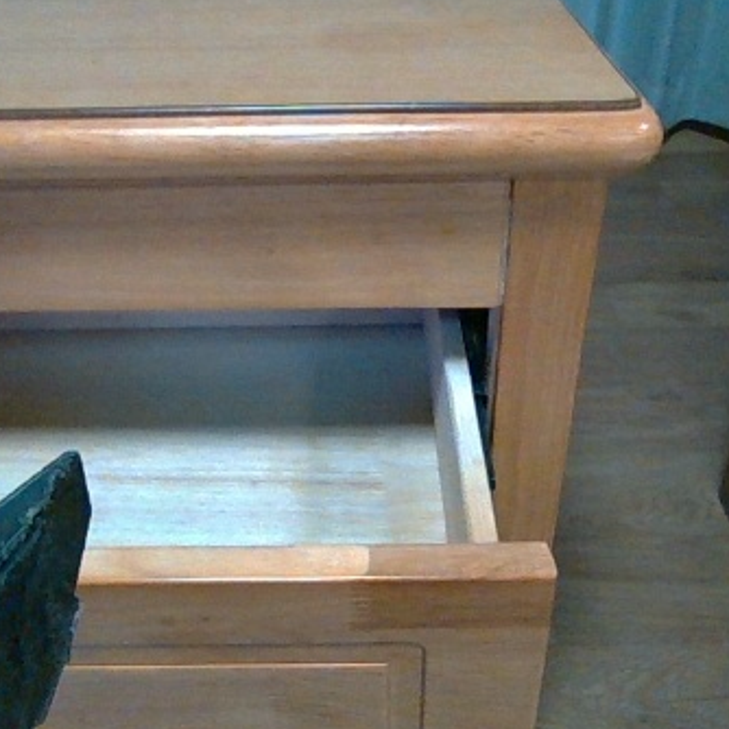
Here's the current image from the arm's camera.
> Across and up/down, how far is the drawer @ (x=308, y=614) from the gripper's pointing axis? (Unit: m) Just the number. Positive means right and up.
[-0.022, -0.146]
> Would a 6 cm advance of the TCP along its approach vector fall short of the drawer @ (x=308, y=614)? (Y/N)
Y
